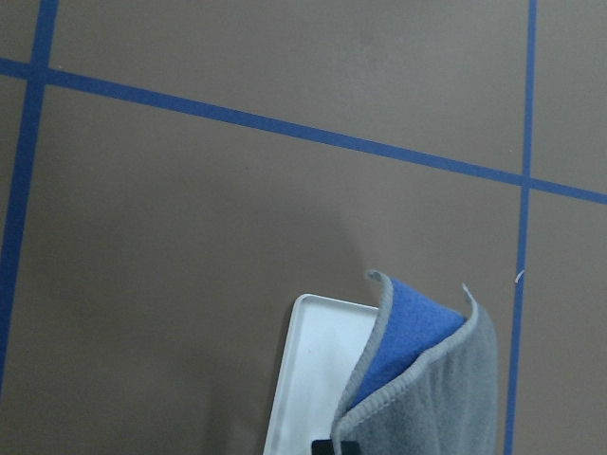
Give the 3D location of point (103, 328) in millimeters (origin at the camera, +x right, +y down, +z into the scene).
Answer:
(-129, 63, 284)

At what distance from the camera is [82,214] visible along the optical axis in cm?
28.2

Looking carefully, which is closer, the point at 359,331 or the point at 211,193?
the point at 211,193

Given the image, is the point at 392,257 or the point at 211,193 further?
the point at 392,257

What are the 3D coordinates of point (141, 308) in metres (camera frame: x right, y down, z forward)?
(-0.108, 0.052, 0.293)

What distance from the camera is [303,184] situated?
1.103 ft

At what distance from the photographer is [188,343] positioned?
11.89 inches

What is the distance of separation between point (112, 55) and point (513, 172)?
1.144 feet

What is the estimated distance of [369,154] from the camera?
0.357 metres

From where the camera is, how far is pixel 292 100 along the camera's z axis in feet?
1.100

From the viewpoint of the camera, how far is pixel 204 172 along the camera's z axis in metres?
0.310

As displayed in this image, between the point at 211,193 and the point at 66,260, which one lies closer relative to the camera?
the point at 66,260

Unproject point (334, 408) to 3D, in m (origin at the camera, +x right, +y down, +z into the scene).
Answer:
(0.023, 0.136, 0.337)

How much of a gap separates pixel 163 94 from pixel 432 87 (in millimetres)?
223

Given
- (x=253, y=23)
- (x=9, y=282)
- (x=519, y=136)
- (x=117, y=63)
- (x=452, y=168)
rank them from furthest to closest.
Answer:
(x=519, y=136)
(x=452, y=168)
(x=253, y=23)
(x=117, y=63)
(x=9, y=282)

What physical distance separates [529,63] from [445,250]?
20.7 cm

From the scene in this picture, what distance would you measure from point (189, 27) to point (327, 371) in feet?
0.886

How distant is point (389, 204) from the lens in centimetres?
36.2

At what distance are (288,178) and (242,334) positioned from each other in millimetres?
119

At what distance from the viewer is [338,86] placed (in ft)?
1.147

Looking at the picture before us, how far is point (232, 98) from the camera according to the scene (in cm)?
31.9

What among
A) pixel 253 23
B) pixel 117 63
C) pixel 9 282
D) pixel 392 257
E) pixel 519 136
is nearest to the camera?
pixel 9 282

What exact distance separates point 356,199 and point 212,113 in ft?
0.417
